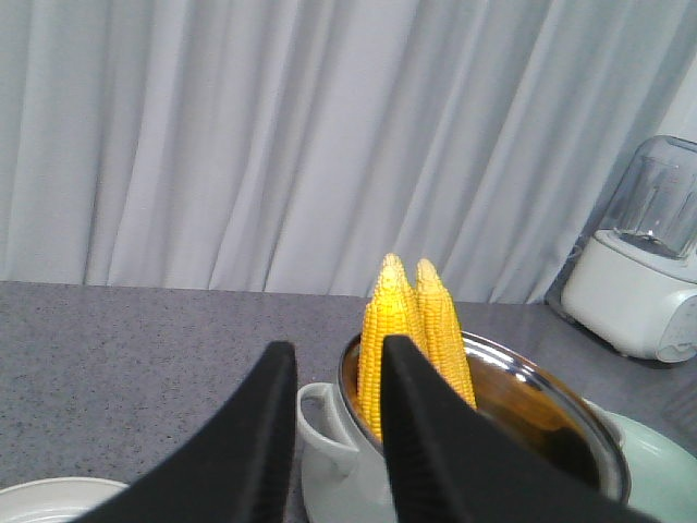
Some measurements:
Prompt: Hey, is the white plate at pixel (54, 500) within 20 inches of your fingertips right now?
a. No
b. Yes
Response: b

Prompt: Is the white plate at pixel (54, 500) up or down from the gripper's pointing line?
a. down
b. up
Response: a

